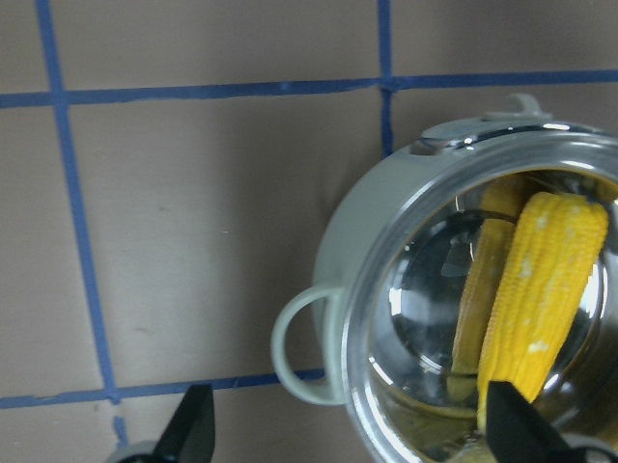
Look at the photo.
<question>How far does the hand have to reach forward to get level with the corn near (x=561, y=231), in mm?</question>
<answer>around 136 mm</answer>
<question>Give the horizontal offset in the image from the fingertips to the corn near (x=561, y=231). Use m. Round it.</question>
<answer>right 0.15 m</answer>
